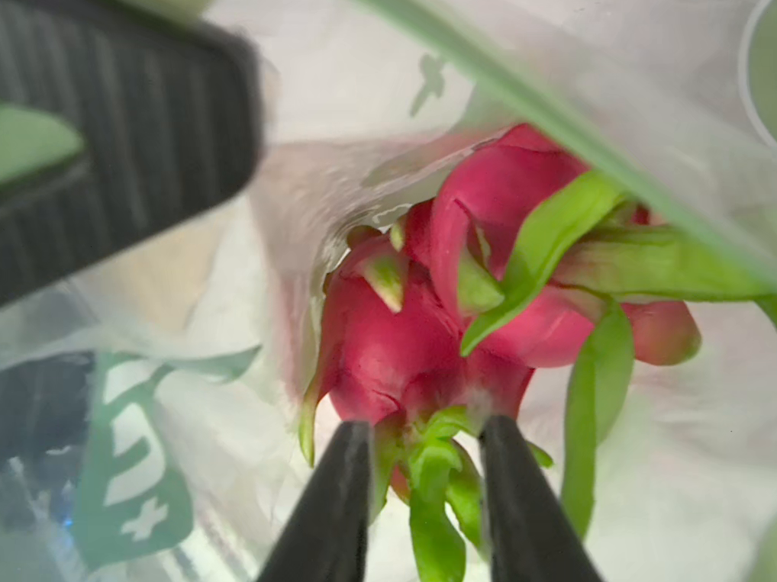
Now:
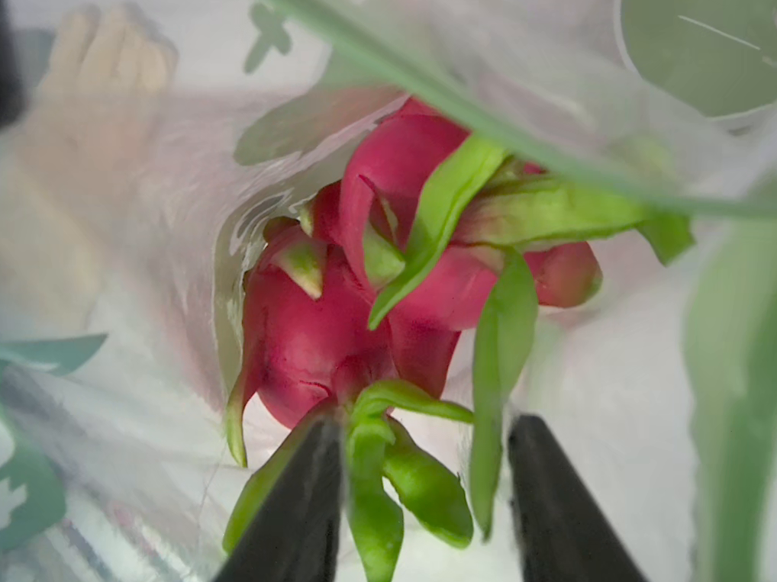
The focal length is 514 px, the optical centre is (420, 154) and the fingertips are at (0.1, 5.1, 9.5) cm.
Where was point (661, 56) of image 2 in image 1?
out of view
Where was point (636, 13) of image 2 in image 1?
[766, 65]
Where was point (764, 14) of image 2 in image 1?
out of view
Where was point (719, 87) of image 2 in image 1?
out of view
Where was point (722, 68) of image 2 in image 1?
out of view
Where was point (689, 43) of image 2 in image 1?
out of view
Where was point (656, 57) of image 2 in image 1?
out of view
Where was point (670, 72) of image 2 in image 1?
out of view
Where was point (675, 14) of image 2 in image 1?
out of view
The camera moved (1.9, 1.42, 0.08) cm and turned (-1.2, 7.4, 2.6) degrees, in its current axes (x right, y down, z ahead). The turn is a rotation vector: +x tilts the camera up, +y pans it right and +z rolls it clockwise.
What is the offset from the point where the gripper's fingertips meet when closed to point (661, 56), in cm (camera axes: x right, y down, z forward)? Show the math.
Same point in image 1: out of view, so can't triangulate
Depth by eye ≈ 26.1 cm
Right of the camera ≈ 12.2 cm
Down from the camera ≈ -4.7 cm
From the fingertips = (right, down, depth) − fingertips = (12.2, -4.7, 26.1) − (0.1, 5.1, 9.5) = (12.1, -9.8, 16.6) cm
Would closing now pinch that exact spot? no
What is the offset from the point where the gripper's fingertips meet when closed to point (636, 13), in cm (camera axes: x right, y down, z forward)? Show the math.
Same point in image 1: (766, 65)
Lens distortion: small
Without the rotation = (766, 65) rotated by (1.2, -7.4, -2.6) degrees = (674, 48)
Shift in x = 674 − 636 = 38 px
Pixels from centre = 674 − 420 = 254 px
Depth = (focal length × move right − pixels from centre × move ahead) / shift = (514 × 1.9 − 254 × 0.08) / 38 = (976.6 − 20.32) / 38 = 956.28 / 38 = 25.2 cm
Right of the camera ≈ 10.6 cm
Down from the camera ≈ -6.5 cm
From the fingertips = (right, down, depth) − fingertips = (10.6, -6.5, 25.2) − (0.1, 5.1, 9.5) = (10.5, -11.6, 15.7) cm
Would closing now pinch that exact spot? no
